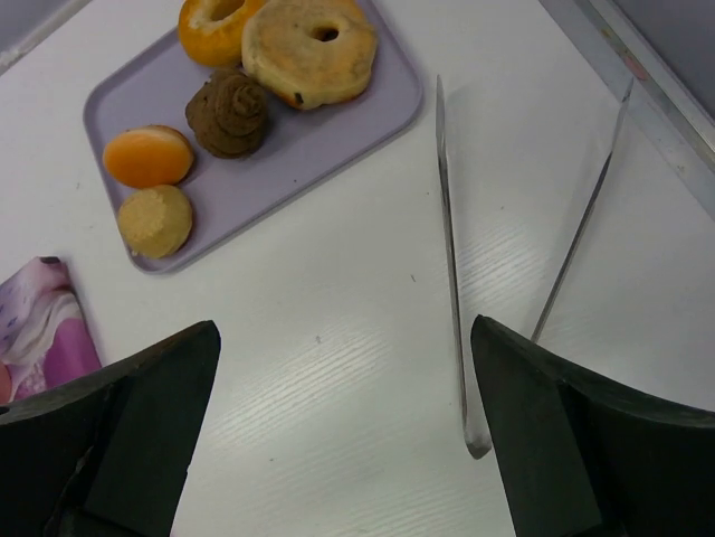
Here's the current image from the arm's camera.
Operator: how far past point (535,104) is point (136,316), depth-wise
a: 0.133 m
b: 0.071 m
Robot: b
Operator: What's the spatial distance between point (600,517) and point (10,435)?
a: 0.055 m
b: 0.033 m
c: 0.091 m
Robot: c
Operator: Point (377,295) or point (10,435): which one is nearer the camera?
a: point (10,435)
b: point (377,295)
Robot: a
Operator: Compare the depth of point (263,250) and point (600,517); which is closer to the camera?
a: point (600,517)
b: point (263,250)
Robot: a
